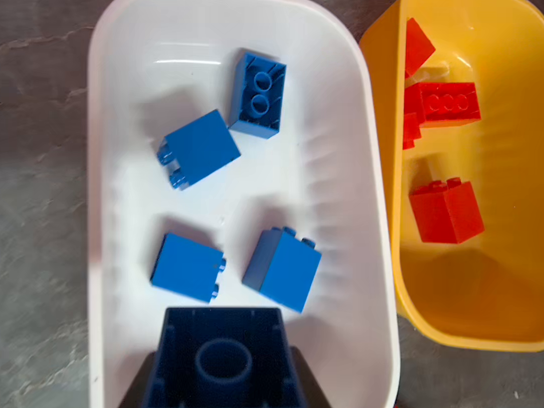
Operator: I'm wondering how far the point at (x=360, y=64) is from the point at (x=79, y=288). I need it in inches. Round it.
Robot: Looks like 9 inches.
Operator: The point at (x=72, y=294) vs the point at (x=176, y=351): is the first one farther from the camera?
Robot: yes
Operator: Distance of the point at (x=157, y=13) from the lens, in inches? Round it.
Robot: Roughly 7 inches from the viewpoint.
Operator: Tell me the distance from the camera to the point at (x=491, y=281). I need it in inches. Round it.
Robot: Close to 12 inches.
